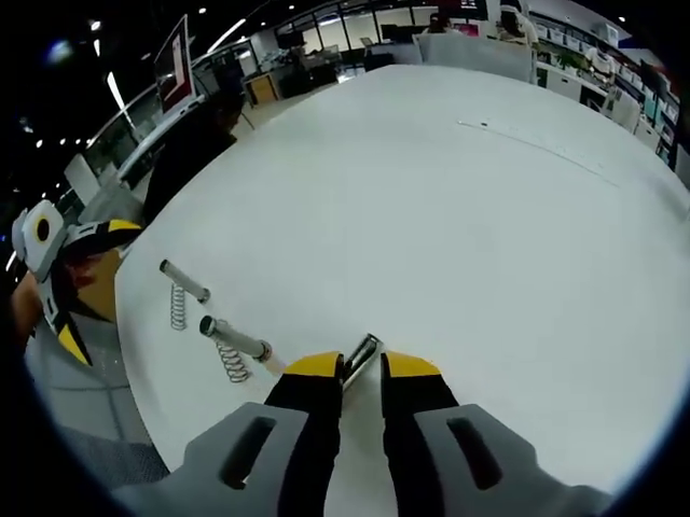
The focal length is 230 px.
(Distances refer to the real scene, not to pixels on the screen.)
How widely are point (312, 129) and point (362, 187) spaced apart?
223 millimetres

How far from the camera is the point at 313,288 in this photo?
0.169 metres

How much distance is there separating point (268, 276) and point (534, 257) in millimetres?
219

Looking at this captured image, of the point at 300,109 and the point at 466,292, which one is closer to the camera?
the point at 466,292

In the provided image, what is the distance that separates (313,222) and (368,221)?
0.053m

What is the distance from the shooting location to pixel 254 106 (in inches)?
154.24

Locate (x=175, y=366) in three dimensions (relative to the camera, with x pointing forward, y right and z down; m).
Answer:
(0.146, -0.171, 0.108)

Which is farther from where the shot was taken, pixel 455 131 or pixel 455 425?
pixel 455 131

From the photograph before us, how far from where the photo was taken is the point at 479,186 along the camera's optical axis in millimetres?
194

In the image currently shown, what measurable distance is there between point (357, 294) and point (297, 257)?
65 mm

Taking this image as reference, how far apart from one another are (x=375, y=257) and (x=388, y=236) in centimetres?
2.3

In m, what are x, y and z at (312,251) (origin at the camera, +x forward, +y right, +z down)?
(0.190, -0.036, -0.002)

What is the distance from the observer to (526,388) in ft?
0.298

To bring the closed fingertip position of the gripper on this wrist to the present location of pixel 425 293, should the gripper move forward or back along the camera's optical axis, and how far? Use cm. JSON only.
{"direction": "forward", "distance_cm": 2.1}

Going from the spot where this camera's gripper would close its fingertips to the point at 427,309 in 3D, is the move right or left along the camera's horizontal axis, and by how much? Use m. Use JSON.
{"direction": "right", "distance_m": 0.043}

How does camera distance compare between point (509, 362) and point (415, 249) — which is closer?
point (509, 362)

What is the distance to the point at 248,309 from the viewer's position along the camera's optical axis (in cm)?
16.9

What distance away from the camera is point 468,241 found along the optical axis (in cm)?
16.2

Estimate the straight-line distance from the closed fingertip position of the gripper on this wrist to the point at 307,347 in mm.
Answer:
39

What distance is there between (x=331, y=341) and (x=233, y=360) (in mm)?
82

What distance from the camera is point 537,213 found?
6.31 inches

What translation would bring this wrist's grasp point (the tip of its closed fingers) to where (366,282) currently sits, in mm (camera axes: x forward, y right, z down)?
(36, 4, -41)

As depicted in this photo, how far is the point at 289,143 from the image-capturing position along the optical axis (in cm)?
34.5

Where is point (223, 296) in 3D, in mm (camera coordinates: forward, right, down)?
(182, -121, 40)

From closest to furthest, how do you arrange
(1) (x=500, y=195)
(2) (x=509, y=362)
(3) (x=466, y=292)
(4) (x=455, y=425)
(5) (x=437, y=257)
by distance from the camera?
(4) (x=455, y=425)
(2) (x=509, y=362)
(3) (x=466, y=292)
(5) (x=437, y=257)
(1) (x=500, y=195)

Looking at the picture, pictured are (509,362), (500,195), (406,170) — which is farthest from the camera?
(406,170)

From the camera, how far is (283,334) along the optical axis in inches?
5.92
